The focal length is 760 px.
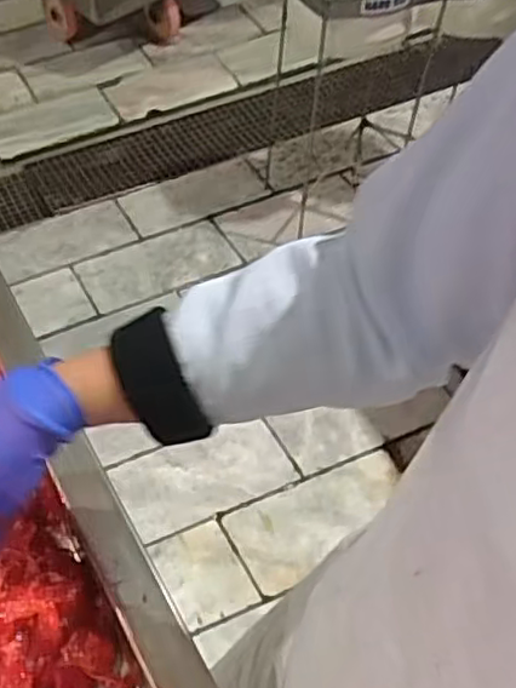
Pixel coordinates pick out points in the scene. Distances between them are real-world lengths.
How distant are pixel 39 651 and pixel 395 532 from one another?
0.318 m

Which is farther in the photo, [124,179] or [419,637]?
[124,179]

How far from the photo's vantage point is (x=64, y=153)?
220.3 centimetres

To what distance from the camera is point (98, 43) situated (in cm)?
246.2

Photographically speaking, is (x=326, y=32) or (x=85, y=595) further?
(x=326, y=32)

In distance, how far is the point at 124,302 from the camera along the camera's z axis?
1857 mm

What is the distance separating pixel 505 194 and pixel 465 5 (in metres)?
1.483

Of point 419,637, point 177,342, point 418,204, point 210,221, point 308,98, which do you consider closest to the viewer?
point 419,637

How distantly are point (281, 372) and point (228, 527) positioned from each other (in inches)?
43.29

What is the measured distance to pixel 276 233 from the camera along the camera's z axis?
79.96 inches

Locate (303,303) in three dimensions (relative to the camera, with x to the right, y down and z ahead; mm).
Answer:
(22, -19, 411)

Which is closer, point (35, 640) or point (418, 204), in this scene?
point (418, 204)

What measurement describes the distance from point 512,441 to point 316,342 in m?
0.193

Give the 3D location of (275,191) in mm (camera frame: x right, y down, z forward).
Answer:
(34, -393, 2136)

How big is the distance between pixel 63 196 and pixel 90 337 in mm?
571

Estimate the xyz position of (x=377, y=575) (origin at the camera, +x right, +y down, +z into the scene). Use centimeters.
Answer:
(4.9, 9.6, 31.4)

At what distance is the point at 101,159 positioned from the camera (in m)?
2.214

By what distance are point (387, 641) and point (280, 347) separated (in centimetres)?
16.7

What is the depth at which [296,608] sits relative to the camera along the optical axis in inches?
22.34

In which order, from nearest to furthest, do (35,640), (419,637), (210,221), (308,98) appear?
1. (419,637)
2. (35,640)
3. (210,221)
4. (308,98)

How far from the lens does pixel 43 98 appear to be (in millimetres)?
2307

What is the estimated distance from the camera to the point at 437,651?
0.257 m

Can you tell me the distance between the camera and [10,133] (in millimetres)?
2191
